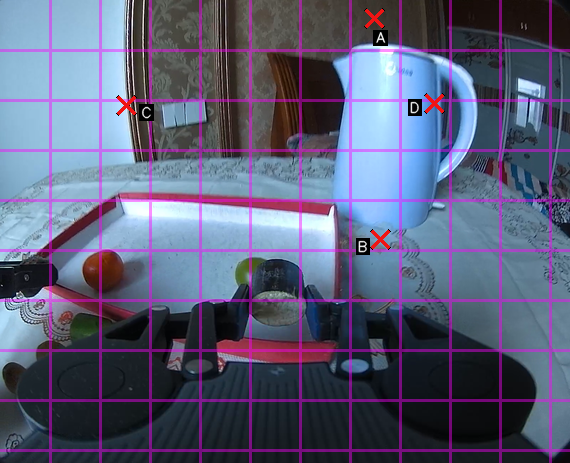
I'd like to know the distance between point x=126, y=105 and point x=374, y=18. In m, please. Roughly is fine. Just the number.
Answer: 1.71
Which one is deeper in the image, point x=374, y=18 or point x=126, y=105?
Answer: point x=374, y=18
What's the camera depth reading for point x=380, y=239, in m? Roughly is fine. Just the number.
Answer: 0.30
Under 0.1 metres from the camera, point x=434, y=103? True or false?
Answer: False
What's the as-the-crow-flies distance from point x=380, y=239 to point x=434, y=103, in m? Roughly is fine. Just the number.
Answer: 0.19
